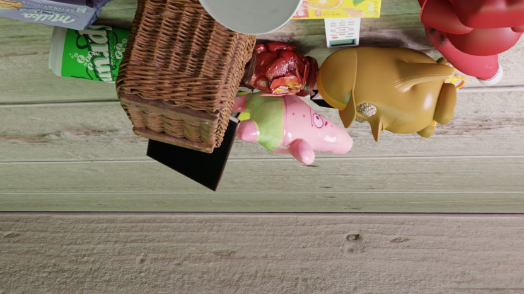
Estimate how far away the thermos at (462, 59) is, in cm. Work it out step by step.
Opposite edges: (429, 41), (502, 71)
True size parallel to the image plane: about 11.9 cm
Size in the image = sqrt((502 - 429)^2 + (71 - 41)^2) = 79 px
Focal length: about 580 px
Distance = focal length * true size / size in the image = 580 * 11.9 / 79 = 87.4 cm
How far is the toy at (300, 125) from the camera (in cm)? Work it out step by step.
Opposite edges: (234, 102), (352, 148)
True size parallel to the image plane: about 21.9 cm
Size in the image = sqrt((352 - 234)^2 + (148 - 102)^2) = 127 px
Distance = focal length * true size / size in the image = 580 * 21.9 / 127 = 100.0 cm
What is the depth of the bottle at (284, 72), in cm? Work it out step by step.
Opposite edges: (246, 68), (318, 68)
True size parallel to the image plane: about 11.7 cm
Size in the image = 318 - 246 = 72 px
Distance = focal length * true size / size in the image = 580 * 11.7 / 72 = 94.2 cm
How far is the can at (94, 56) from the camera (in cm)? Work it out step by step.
Opposite edges: (49, 52), (124, 52)
True size parallel to the image plane: about 11.7 cm
Size in the image = 124 - 49 = 75 px
Distance = focal length * true size / size in the image = 580 * 11.7 / 75 = 90.5 cm
